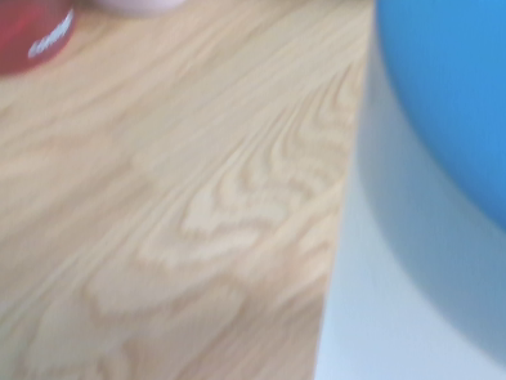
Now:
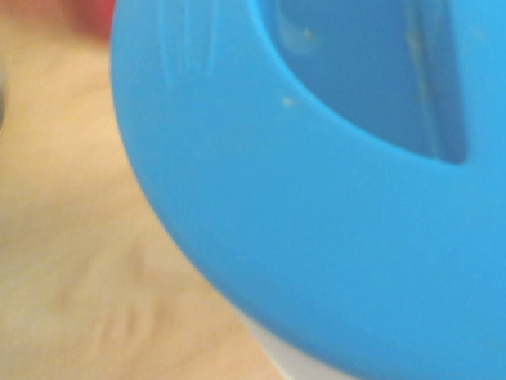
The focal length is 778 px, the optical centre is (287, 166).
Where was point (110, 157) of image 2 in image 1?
[28, 187]
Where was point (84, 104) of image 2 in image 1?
out of view
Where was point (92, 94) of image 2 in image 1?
out of view
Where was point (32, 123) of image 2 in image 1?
out of view
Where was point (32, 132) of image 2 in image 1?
out of view
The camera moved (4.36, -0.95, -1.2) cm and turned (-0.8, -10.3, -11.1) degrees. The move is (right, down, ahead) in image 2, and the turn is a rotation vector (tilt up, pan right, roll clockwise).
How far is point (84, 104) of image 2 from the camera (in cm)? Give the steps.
Same point in image 1: out of view, so can't triangulate
Depth by eye ≈ 49.2 cm
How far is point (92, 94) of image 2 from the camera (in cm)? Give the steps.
Same point in image 1: out of view, so can't triangulate
Depth by eye ≈ 49.7 cm
